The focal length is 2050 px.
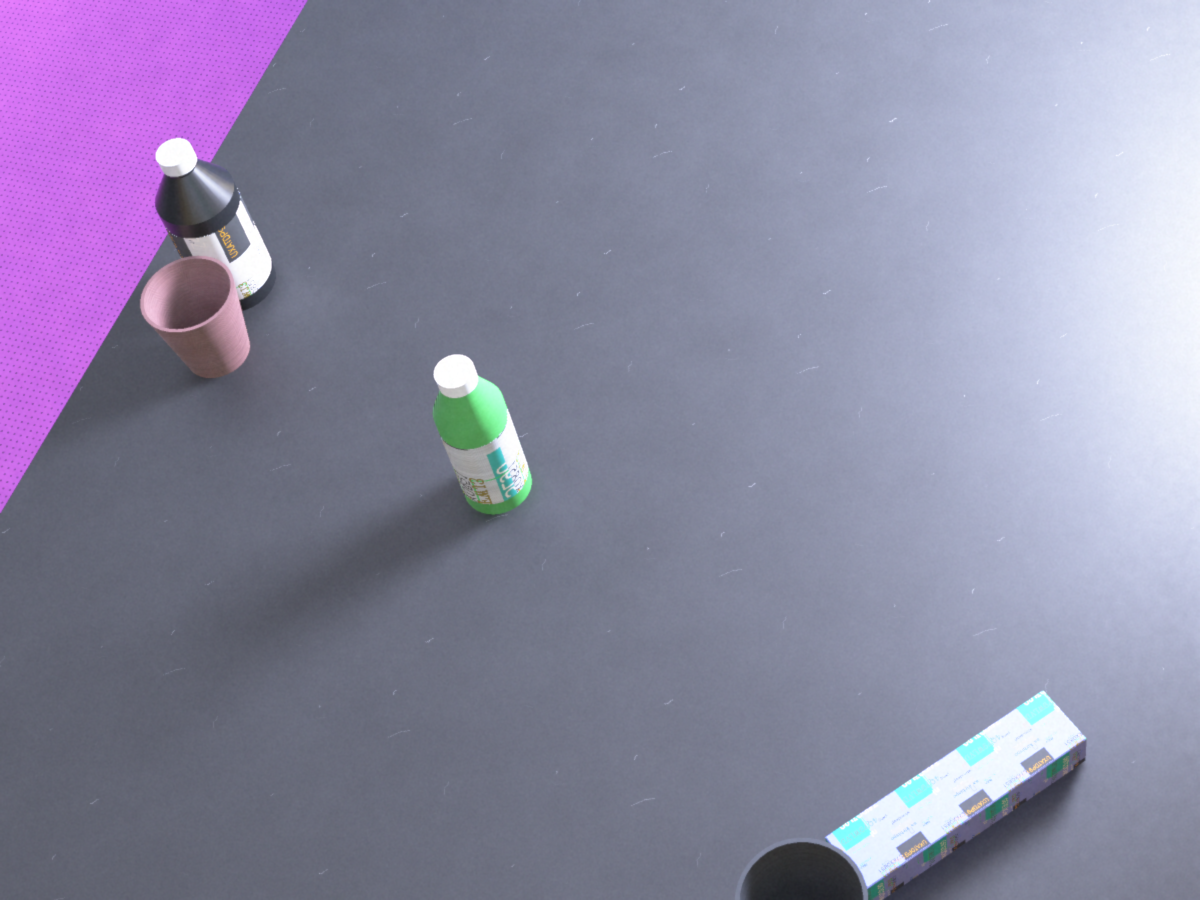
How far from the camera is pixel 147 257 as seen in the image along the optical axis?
272.6 centimetres

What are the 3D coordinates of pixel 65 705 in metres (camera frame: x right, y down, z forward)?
(-0.415, 0.198, 1.590)

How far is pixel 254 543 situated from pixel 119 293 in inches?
45.03

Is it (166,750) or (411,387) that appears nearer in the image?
(166,750)

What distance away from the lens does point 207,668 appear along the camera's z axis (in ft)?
5.21

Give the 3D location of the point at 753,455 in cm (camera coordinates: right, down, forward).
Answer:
(12.1, 0.4, 161.3)

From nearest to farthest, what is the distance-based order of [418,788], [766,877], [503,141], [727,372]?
[766,877], [418,788], [727,372], [503,141]

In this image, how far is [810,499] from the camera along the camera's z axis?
5.185ft

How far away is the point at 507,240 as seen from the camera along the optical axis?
1.78 meters

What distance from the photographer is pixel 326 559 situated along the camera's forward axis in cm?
162.6

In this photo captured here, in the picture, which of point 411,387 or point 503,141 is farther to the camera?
point 503,141

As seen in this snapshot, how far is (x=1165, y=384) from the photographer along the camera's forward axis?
1.58 meters

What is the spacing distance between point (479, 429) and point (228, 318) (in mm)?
290

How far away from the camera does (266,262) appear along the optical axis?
5.849 feet

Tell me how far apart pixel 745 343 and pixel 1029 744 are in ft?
1.43

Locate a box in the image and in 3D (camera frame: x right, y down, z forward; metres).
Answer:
(961, 795), at (0.244, 0.234, 1.385)

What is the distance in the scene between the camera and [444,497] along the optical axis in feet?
5.38

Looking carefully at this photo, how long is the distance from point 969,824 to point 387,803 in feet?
1.38
